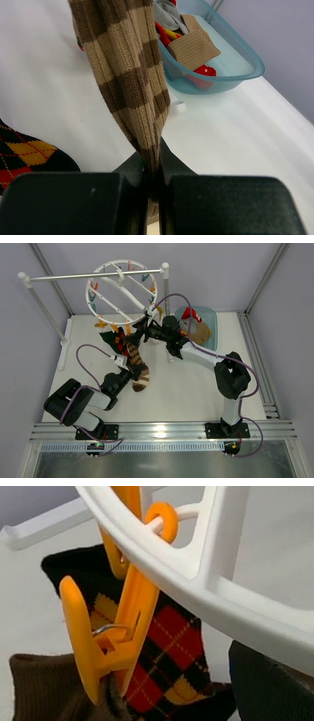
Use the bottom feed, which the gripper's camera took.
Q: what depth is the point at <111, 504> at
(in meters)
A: 0.134
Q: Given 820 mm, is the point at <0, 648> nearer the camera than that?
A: Yes
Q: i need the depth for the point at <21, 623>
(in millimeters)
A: 500
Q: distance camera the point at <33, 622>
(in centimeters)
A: 49.9
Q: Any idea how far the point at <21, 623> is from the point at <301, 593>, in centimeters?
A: 30.5
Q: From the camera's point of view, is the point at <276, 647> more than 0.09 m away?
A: Yes
